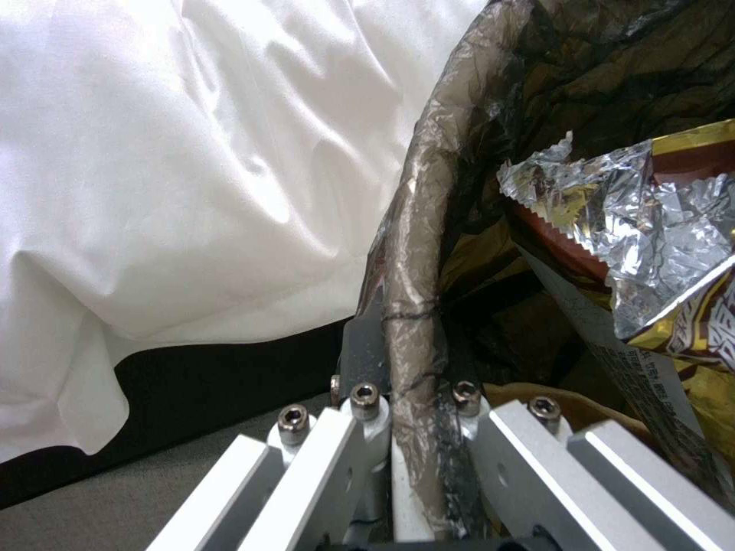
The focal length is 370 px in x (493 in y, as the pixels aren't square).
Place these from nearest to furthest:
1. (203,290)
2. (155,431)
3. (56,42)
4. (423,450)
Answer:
(423,450) → (56,42) → (203,290) → (155,431)

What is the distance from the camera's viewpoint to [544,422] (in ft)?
0.30

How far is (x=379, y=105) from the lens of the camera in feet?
0.91

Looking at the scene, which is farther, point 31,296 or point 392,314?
point 31,296

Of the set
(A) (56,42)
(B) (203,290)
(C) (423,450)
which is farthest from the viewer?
(B) (203,290)

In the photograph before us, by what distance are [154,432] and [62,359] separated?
196 millimetres

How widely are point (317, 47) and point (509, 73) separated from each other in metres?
0.17

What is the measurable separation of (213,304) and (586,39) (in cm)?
23.7

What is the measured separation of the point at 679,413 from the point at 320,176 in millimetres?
218

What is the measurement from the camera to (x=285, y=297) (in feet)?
0.94

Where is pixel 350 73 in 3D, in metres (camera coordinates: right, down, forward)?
(-0.013, -0.108, 0.267)

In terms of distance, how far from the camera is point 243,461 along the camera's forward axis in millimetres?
85

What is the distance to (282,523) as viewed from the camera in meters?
0.07

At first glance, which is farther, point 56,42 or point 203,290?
point 203,290

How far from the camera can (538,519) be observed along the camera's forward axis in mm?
76

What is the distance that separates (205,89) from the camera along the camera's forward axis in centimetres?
23.9

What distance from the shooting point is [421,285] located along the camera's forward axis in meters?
0.11

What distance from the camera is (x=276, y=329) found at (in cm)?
30.2

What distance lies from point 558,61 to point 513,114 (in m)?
0.02

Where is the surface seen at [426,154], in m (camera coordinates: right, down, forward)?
(0.019, -0.029, 0.120)

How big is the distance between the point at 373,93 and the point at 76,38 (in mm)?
176

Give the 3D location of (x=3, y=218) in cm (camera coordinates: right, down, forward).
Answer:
(-17.8, -2.0, 18.0)

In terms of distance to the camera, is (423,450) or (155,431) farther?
(155,431)
